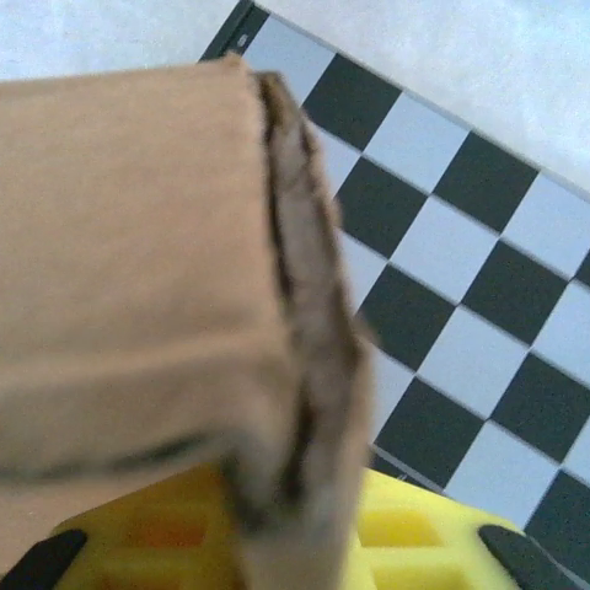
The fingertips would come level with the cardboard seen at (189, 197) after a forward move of 15.4 cm.
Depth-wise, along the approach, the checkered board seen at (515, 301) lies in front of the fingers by 14.0 cm.
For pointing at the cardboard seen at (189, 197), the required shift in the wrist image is up.
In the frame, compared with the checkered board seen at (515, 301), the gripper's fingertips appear lower.
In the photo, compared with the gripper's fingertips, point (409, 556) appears lower.
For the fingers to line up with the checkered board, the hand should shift 11.5 cm to the right.
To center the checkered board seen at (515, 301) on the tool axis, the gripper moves 11.5 cm to the right and 3.2 cm down.
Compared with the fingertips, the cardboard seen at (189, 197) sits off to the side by 4.1 cm to the left.
